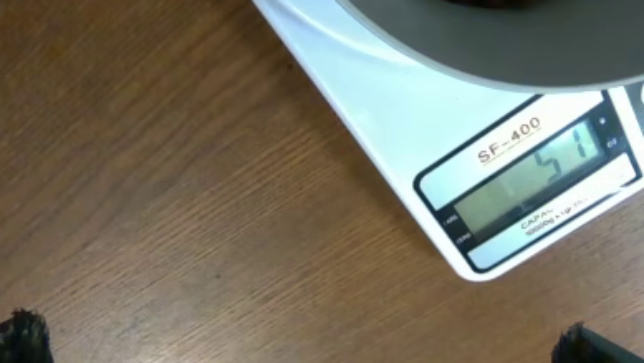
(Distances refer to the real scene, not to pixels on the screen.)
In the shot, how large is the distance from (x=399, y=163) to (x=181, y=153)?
7.7cm

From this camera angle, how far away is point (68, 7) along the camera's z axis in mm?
166

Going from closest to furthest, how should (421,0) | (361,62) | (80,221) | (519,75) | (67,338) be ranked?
(519,75)
(421,0)
(361,62)
(80,221)
(67,338)

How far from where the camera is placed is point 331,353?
23.6cm

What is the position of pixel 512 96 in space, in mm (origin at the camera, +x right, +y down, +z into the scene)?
(59, -26, 168)

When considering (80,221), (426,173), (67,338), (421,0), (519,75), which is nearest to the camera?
(519,75)

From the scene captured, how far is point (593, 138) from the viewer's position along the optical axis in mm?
181

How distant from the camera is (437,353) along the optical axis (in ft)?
0.79

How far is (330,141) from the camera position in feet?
0.64

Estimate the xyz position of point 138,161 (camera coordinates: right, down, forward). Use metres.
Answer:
(-0.066, -0.007, 0.190)

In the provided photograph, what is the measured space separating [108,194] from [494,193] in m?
0.14

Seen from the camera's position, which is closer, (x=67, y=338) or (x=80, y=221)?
(x=80, y=221)

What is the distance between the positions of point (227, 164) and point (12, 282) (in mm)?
98

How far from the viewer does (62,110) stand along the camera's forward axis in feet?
0.59

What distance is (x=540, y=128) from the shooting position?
0.18m

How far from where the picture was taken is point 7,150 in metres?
0.18

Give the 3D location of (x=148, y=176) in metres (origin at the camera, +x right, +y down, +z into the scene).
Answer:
(-0.063, -0.002, 0.193)

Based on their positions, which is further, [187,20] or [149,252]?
[149,252]

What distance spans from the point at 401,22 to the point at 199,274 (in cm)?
14.4

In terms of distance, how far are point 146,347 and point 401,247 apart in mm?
114

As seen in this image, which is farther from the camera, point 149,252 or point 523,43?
point 149,252

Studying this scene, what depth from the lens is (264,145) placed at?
0.19 meters

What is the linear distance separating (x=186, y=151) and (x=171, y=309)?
2.74 inches
